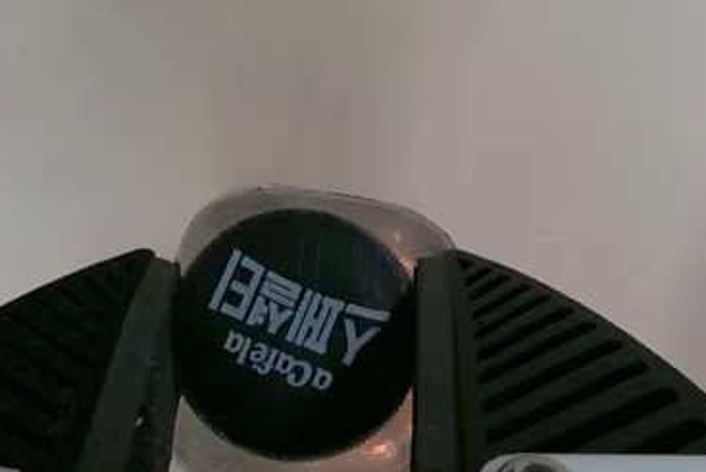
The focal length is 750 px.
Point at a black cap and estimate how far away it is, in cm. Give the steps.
Location: (297, 301)
Edges: (294, 210), (294, 457)
Size in pixels = 457 - 210 = 247 px
Actual size ≈ 3.8 cm
Depth = focal length × actual size / size in pixels = 750 × 3.8 / 247 = 11.5 cm
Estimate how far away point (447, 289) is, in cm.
11.5
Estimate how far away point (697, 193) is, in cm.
28.8
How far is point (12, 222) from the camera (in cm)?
30.3
